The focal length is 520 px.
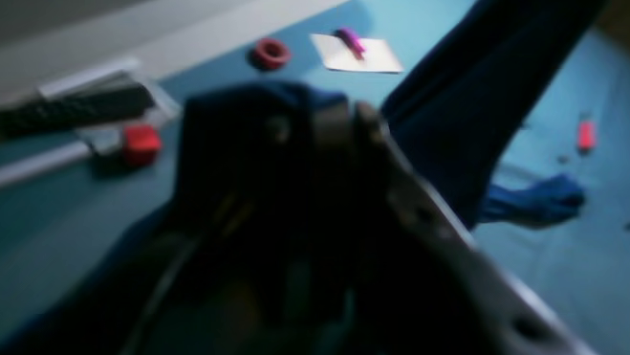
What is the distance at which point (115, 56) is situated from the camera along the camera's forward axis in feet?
1.968

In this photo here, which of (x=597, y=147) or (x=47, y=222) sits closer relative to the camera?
(x=47, y=222)

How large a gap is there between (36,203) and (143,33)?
27.7 centimetres

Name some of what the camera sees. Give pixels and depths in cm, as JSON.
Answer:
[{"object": "counter", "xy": [584, 274], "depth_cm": 68.3}]

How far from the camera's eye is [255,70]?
67.7 centimetres

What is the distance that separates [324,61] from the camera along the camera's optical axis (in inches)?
29.75

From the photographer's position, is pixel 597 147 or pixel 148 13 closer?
pixel 148 13

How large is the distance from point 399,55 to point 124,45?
0.433 m

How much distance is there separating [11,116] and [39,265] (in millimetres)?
150

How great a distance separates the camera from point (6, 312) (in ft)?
1.288

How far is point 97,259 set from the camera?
44.3 centimetres

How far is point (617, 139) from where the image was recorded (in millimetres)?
961

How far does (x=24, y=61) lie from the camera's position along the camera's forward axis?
54.3 centimetres

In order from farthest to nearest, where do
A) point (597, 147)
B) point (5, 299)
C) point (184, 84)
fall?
point (597, 147) → point (184, 84) → point (5, 299)

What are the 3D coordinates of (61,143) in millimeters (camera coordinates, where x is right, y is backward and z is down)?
(-239, -489, -33)

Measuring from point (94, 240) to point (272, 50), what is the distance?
36.7 centimetres

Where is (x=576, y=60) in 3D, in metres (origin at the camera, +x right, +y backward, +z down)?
(0.561, -1.109, -0.250)

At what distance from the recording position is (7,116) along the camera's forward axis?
0.478 meters
